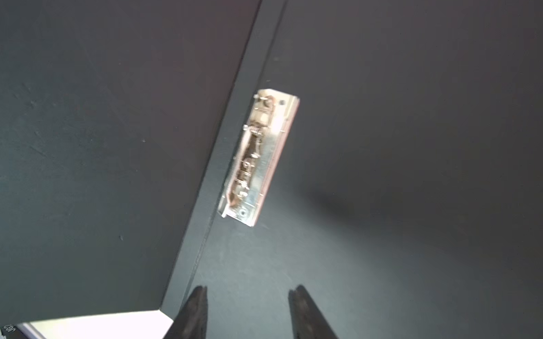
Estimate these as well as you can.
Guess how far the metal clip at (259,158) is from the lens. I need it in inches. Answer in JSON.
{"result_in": 6.9}
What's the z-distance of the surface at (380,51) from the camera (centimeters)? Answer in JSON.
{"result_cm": 16.3}
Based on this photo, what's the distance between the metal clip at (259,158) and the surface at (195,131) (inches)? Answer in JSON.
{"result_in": 2.0}
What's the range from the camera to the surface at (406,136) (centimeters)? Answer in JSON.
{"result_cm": 15.8}
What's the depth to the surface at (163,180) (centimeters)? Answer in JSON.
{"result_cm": 15.7}
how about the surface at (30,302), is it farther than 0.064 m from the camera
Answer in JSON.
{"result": true}
